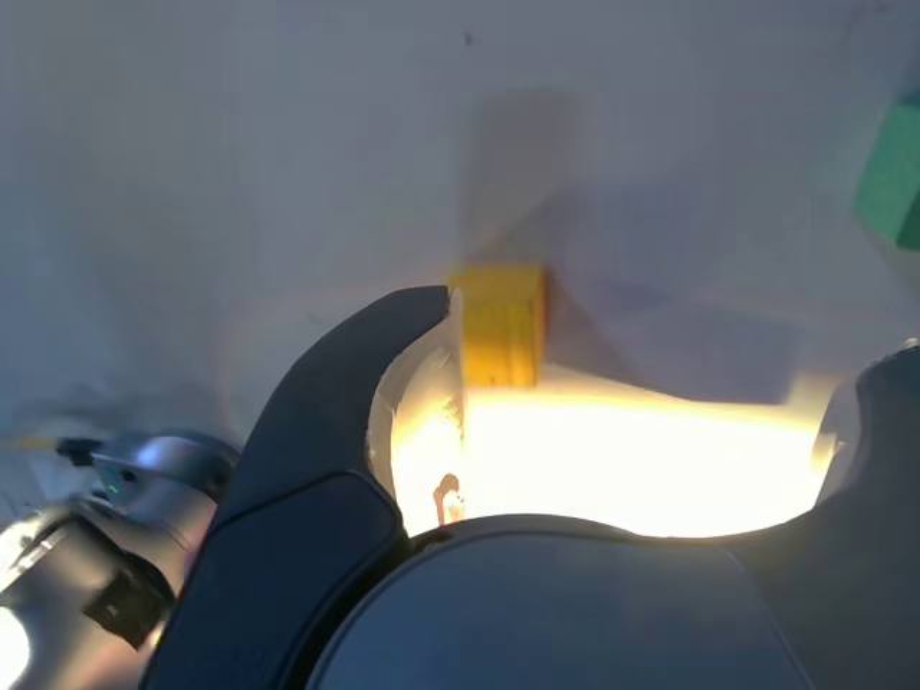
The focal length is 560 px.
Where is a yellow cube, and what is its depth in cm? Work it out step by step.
Location: (499, 322)
Endpoints: (499, 265), (499, 387)
Size in pixels = 387 - 265 = 122 px
Actual size: about 5.5 cm
Distance = focal length * actual size / size in pixels = 560 * 5.5 / 122 = 25.2 cm
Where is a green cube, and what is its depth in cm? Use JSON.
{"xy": [891, 180], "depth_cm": 19.3}
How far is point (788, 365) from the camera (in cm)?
25.0
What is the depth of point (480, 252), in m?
0.26
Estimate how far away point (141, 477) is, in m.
0.36
